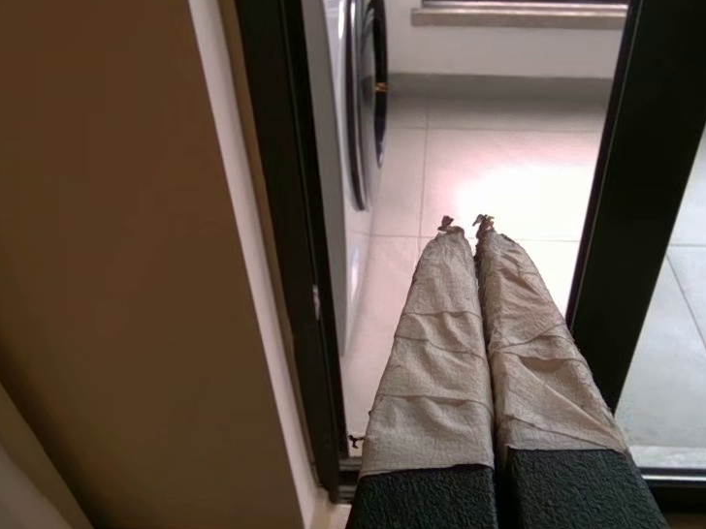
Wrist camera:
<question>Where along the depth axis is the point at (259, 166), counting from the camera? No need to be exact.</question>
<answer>72 cm</answer>
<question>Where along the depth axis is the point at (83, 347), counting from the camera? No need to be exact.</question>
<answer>86 cm</answer>
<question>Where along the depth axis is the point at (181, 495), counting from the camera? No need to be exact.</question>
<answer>109 cm</answer>
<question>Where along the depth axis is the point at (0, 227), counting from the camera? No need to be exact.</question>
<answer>73 cm</answer>
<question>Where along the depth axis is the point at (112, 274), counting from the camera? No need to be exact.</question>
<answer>75 cm</answer>
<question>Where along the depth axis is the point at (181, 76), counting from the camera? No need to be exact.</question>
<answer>55 cm</answer>
